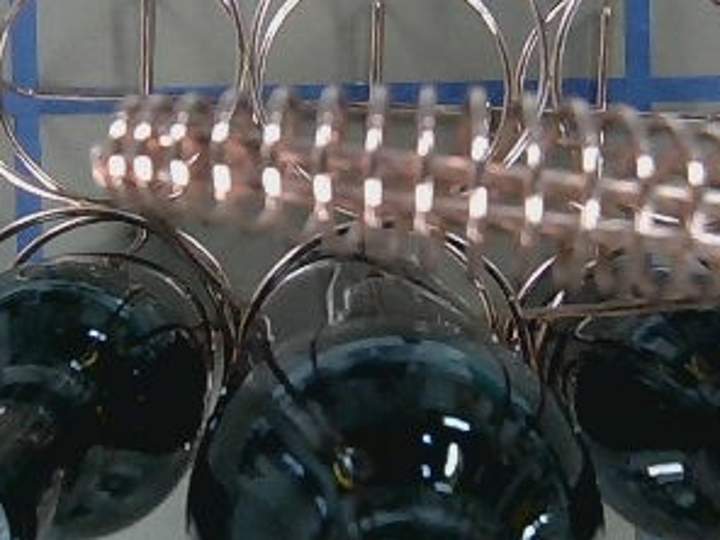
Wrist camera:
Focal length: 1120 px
Now find how far point (x=212, y=531) is from point (x=648, y=76).
A. 30.8 cm
B. 56.4 cm
A.
Distance from point (x=692, y=195) to point (x=3, y=205)?
A. 16.9 cm
B. 3.8 cm
C. 8.0 cm
D. 35.8 cm
D.
Point (x=329, y=334) is less than 10 cm from camera, true?
A. No
B. Yes
A.
